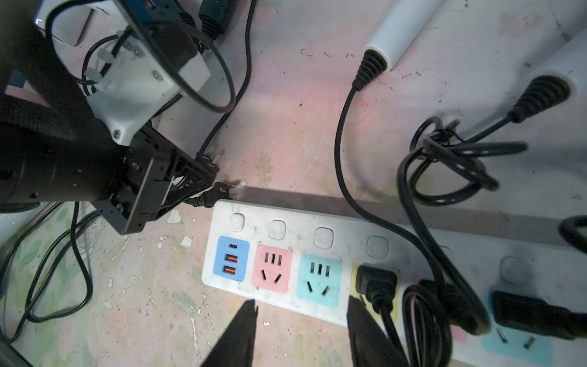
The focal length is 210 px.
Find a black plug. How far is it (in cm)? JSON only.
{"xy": [217, 193], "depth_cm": 22.2}
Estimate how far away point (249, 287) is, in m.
0.182
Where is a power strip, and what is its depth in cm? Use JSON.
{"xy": [306, 251], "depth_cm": 17.3}
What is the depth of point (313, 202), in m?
0.208
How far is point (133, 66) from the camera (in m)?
0.131
